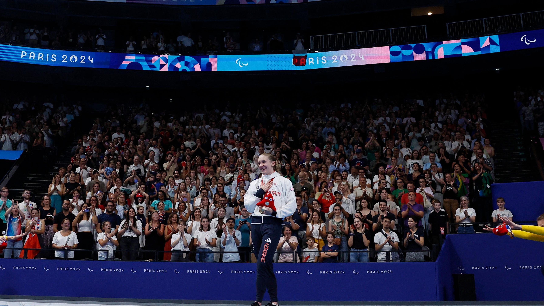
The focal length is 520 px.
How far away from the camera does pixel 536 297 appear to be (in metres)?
9.34

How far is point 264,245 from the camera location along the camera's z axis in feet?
17.7

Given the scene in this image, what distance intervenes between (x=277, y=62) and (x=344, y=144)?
5129 millimetres

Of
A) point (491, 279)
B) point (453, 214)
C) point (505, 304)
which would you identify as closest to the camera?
point (505, 304)

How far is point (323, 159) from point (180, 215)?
471cm

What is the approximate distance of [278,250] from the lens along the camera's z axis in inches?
394

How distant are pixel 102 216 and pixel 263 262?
268 inches

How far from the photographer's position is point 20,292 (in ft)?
33.8

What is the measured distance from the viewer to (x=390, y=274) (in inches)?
374

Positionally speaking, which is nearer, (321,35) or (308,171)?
(308,171)

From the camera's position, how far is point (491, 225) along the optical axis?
30.5 feet

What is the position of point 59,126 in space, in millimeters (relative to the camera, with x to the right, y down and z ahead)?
(-7701, -976, 18708)

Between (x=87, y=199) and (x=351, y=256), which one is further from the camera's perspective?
(x=87, y=199)

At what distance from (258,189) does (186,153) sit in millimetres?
10114

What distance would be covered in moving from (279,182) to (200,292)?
5.38 meters

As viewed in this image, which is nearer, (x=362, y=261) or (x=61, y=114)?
(x=362, y=261)

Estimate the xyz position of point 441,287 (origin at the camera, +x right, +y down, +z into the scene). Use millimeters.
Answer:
(3003, 2393, 9279)

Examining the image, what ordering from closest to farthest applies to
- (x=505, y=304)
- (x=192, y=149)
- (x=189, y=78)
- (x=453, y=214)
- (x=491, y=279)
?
(x=505, y=304)
(x=491, y=279)
(x=453, y=214)
(x=192, y=149)
(x=189, y=78)

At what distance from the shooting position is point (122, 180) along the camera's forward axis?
46.7 ft

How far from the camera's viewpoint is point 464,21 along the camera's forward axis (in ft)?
62.6

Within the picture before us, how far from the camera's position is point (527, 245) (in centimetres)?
955

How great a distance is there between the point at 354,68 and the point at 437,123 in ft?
15.0

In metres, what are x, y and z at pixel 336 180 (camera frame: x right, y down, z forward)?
(1.51, 0.64, 12.26)
